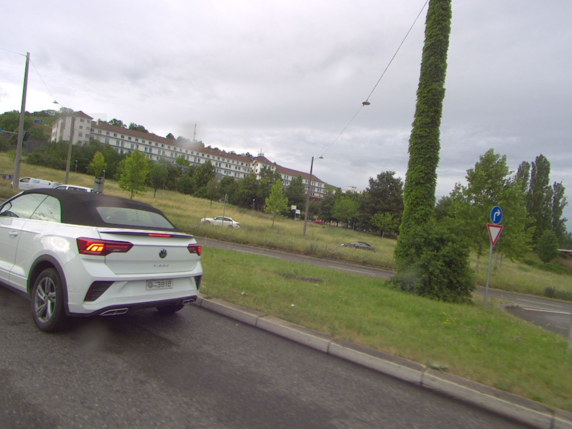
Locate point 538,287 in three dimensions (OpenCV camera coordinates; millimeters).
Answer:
(19150, 5304, 26207)

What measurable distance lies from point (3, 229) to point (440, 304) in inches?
391

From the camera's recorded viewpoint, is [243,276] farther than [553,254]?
No

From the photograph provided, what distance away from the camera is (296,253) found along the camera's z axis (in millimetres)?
25692

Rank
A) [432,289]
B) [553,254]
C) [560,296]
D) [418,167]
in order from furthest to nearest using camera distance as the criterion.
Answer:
[553,254]
[560,296]
[418,167]
[432,289]

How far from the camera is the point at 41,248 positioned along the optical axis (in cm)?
393

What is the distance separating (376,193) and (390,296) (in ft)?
238

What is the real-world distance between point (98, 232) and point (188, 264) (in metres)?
1.06

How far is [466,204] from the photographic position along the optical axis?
3161 cm

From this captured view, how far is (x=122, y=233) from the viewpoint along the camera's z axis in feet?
12.7

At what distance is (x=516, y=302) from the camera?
64.6 feet

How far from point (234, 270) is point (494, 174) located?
27.2 m

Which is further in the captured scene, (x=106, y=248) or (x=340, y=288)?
(x=340, y=288)

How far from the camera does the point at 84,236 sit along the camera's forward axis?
3774 mm

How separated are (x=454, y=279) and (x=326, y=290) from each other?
18.0 feet

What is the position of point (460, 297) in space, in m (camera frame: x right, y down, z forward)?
(5.96, 2.72, 11.79)

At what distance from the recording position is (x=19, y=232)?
4351 millimetres

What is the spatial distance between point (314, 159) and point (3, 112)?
3429 centimetres

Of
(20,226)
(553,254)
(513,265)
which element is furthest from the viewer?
(553,254)

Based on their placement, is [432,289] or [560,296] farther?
[560,296]

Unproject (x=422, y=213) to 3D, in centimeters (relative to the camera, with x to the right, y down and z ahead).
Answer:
(487, -4, 1247)

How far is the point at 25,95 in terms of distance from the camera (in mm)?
31855

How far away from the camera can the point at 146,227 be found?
437cm
